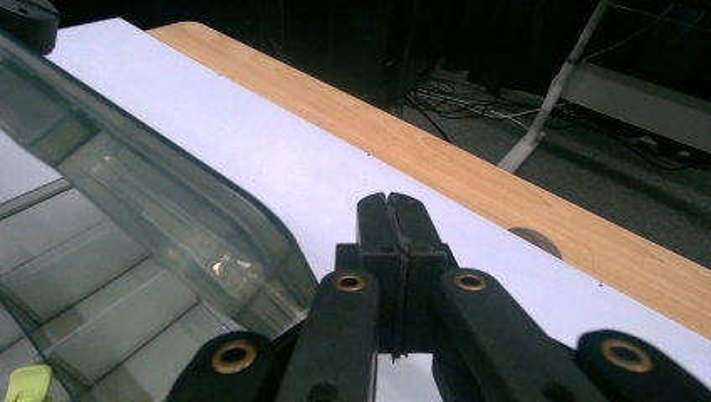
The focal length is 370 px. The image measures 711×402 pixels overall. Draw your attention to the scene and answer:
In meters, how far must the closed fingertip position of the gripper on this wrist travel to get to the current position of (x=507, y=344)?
0.061

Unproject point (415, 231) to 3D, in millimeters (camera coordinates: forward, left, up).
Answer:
(89, -15, -7)

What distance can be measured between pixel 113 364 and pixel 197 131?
203mm

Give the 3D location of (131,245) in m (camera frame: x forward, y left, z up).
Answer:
(0.211, 0.130, -0.025)

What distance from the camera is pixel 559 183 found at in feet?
4.601

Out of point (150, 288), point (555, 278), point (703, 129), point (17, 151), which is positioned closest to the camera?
point (150, 288)

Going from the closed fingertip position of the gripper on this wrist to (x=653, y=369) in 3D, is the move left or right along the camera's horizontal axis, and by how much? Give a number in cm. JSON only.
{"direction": "right", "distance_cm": 3.4}

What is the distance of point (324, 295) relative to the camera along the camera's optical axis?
0.068m

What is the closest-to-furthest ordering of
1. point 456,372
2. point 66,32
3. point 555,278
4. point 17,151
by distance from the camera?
1. point 456,372
2. point 555,278
3. point 17,151
4. point 66,32

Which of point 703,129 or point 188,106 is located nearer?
point 188,106

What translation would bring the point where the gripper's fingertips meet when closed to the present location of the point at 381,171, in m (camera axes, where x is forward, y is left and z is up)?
(0.195, -0.014, 0.034)

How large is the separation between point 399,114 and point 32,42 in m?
1.540

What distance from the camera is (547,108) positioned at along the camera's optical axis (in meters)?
1.400

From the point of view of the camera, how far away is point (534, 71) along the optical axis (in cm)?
177.8

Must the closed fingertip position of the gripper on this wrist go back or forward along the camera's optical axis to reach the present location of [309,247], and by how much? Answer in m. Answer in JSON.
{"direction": "forward", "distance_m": 0.132}

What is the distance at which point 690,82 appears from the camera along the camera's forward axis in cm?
135.5

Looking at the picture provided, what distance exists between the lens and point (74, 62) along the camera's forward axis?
1.243 feet

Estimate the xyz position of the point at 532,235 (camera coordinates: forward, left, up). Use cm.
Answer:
(30.2, -14.9, -2.8)

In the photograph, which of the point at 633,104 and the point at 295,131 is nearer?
the point at 295,131

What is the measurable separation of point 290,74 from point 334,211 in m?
0.257

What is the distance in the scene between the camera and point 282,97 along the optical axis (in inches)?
16.19

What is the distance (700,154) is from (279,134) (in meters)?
1.972

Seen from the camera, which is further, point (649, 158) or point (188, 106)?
point (649, 158)

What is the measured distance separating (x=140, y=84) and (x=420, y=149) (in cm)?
29.0

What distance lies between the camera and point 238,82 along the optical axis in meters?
0.423

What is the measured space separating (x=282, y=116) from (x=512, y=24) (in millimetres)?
1741

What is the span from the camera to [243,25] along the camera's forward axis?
4.213 feet
